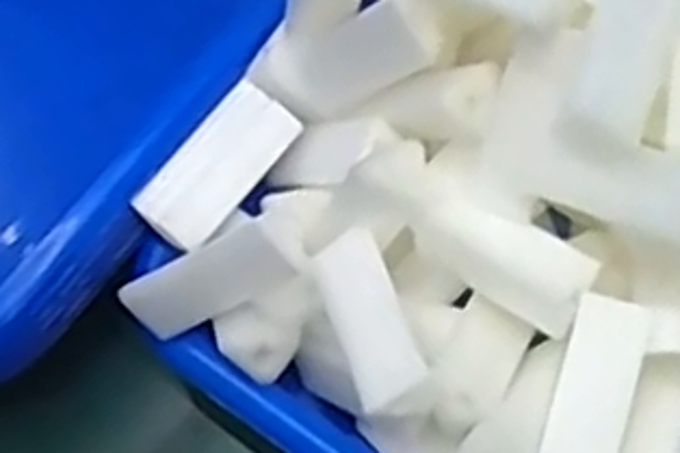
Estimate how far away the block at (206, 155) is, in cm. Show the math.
Opposite edges: (278, 101), (158, 234)
True span: about 4.7 cm
Span in pixels = sqrt((278 - 158)^2 + (234 - 101)^2) = 179 px
Focal length: about 1240 px
Distance from the camera = focal length * true span / span in pixels = 1240 * 4.7 / 179 = 32.6 cm
